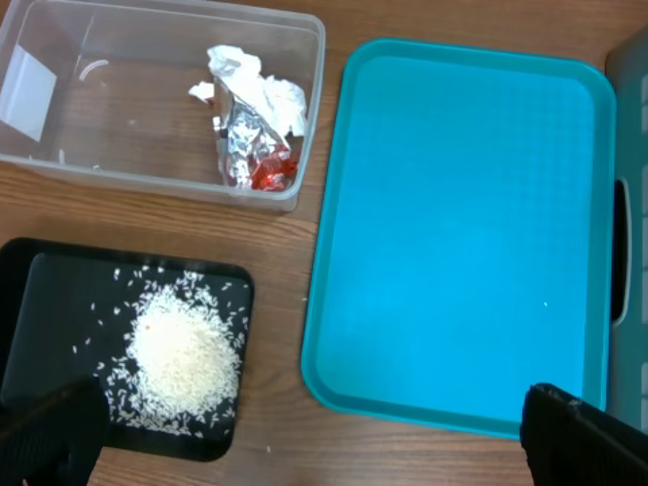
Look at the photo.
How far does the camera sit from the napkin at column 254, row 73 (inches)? 18.1 in
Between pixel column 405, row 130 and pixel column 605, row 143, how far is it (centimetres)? 22.0 cm
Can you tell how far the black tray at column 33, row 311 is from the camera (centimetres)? 46.7 cm
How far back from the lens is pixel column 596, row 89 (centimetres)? 49.9 cm
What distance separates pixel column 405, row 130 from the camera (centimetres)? 49.7 cm
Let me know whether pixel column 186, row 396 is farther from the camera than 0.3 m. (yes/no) Yes
